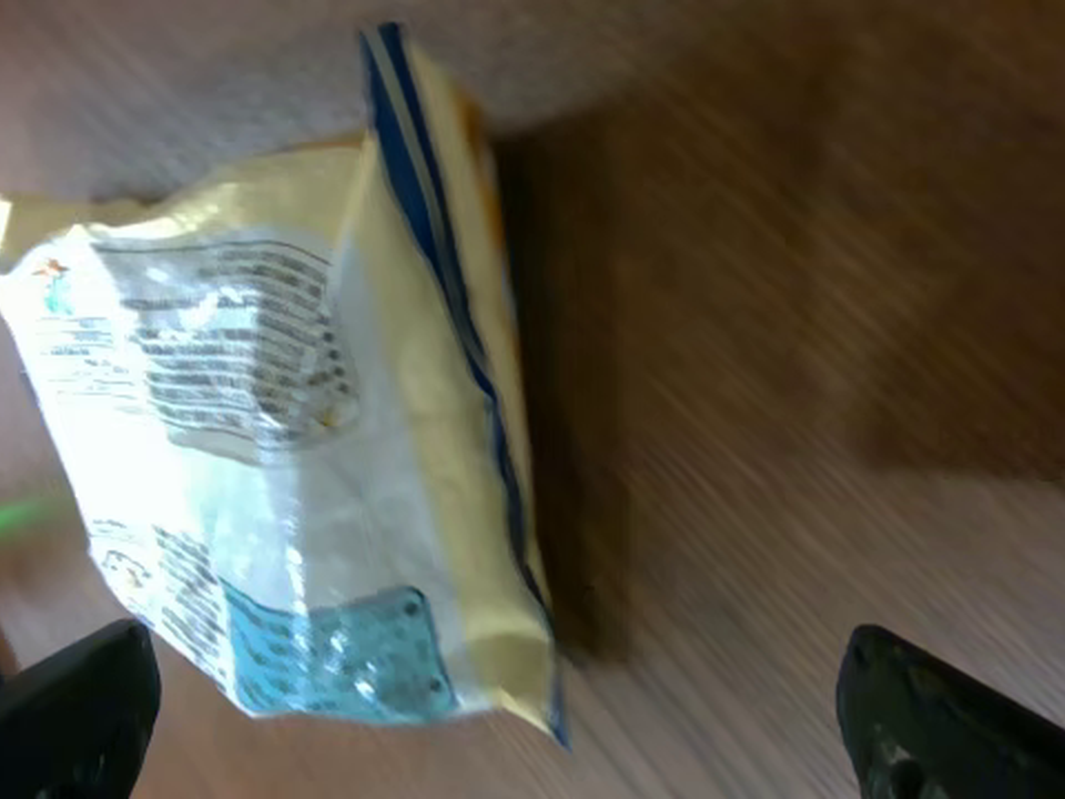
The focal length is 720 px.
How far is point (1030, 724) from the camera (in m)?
0.067
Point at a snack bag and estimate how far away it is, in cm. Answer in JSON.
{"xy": [262, 322], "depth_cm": 12.5}
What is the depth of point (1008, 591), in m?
0.111
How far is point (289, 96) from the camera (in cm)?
17.8
